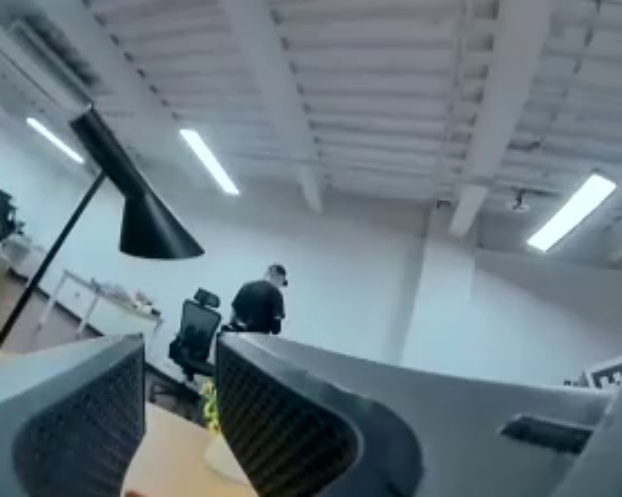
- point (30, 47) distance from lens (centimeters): 219.5
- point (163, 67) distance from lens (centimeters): 257.3
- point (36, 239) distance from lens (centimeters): 419.8
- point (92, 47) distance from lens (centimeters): 217.3
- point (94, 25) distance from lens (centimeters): 205.9
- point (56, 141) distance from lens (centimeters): 363.4
